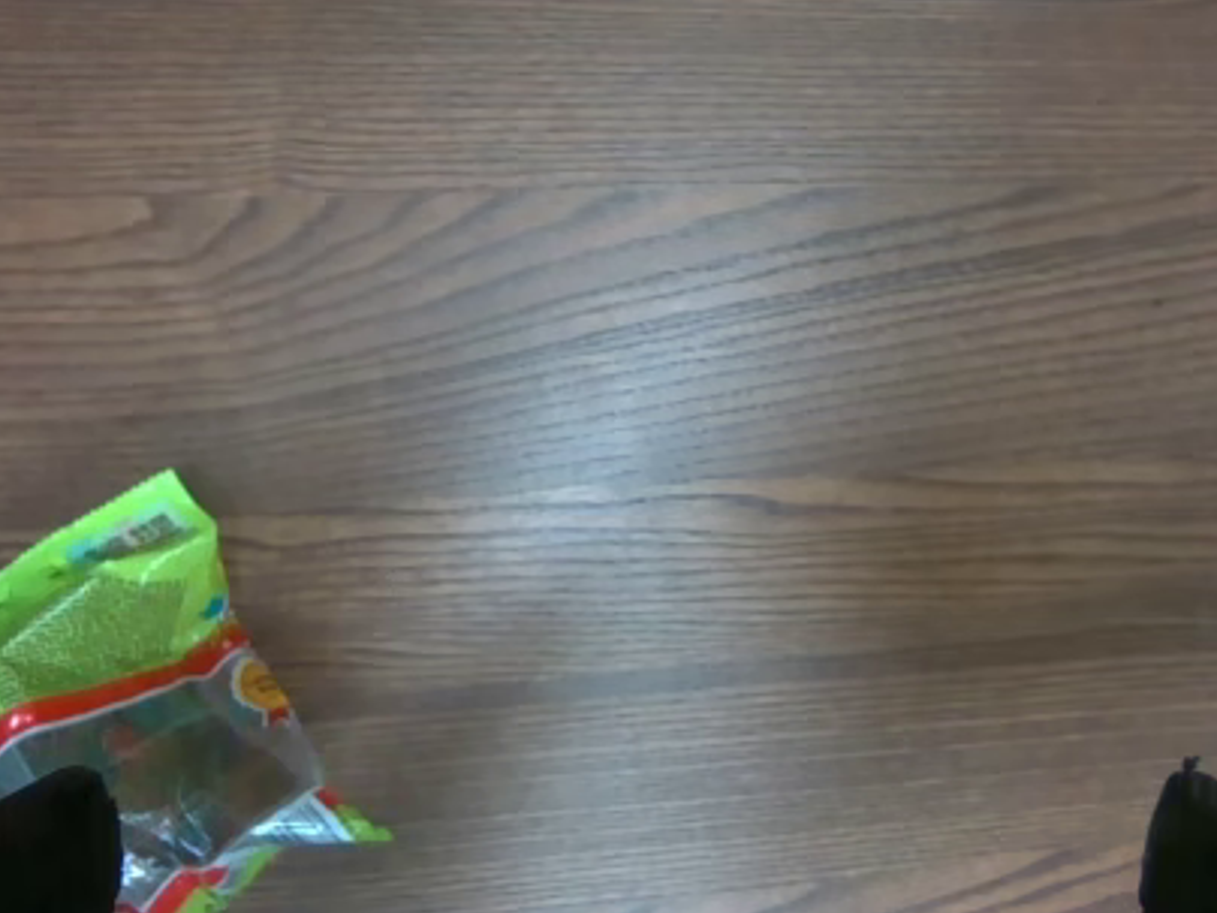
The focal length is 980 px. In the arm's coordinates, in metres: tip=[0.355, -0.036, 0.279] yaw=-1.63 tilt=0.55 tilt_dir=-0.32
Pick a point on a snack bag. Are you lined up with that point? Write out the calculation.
Snack bag: at (88, 670)
Where the gripper would land: (499, 618)
Offset right in the picture: about -0.131 m
Offset up in the picture: about -0.014 m
Picture right, in the arm's axes = (cos(yaw), sin(yaw)) = (cos(-1.63), sin(-1.63)) = (-0.059, -0.998)
Picture up, in the arm's axes = (-sin(yaw), cos(yaw)) = (0.998, -0.059)
Move = offset right * picture right + offset up * picture up = -0.131 * (-0.059, -0.998) + (-0.014) * (0.998, -0.059) = (-0.006, 0.132) m
Target = tip + move = (0.355, -0.036) + (-0.006, 0.132) = (0.349, 0.096) m
Length of the move = sqrt((-0.006)^2 + 0.132^2) = 0.132 m
Lined up (within 0.02 m)? 0.132 >= 0.02, so no
